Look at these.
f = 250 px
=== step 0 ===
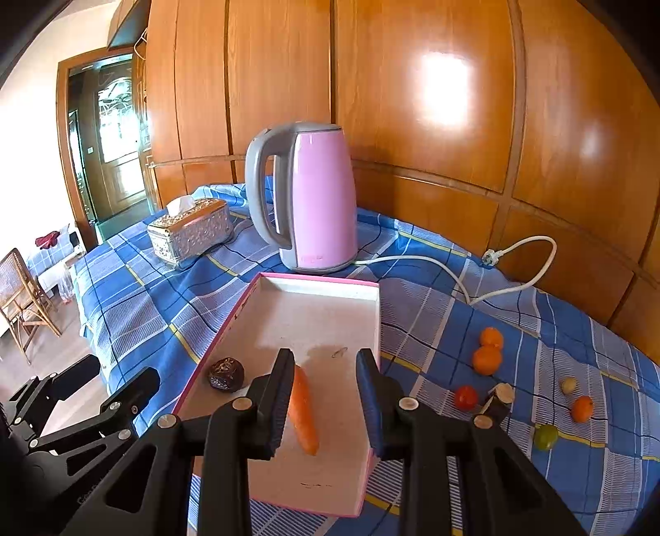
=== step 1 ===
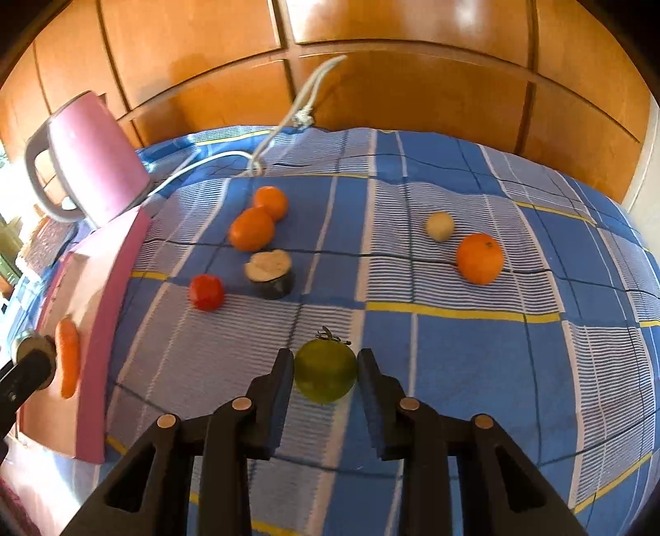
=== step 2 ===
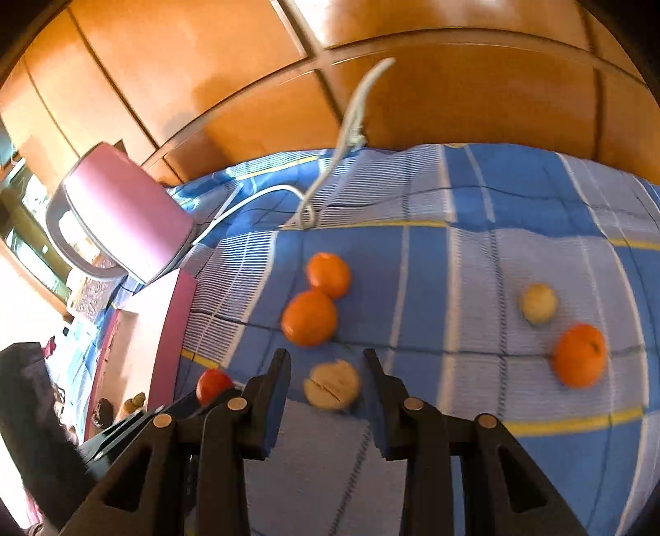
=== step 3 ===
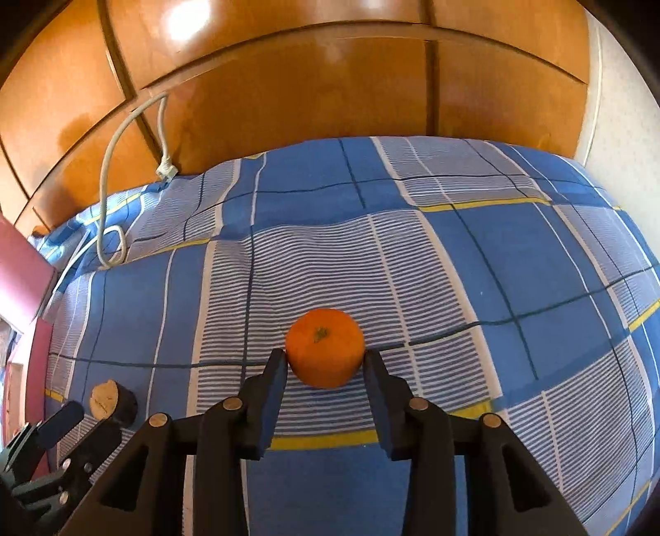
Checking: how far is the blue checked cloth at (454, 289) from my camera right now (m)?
0.14 meters
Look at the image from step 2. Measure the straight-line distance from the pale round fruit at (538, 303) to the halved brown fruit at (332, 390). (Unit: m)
0.14 meters
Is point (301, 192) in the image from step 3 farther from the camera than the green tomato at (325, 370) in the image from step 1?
Yes
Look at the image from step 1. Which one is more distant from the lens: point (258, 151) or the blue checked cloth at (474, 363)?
Point (258, 151)
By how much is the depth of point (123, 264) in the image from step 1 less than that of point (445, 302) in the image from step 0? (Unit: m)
0.15 meters
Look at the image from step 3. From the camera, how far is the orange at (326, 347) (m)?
0.11 meters
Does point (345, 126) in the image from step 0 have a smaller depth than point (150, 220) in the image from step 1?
No
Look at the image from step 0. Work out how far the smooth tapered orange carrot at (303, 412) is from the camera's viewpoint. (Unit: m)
0.22 meters
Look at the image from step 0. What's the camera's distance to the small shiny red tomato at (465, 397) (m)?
0.23 meters
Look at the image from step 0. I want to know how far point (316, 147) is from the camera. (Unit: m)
0.32 meters
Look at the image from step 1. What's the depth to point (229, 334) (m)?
0.17 meters
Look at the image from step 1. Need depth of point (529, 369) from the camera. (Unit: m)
0.12 meters
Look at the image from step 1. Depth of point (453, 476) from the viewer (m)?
0.10 meters
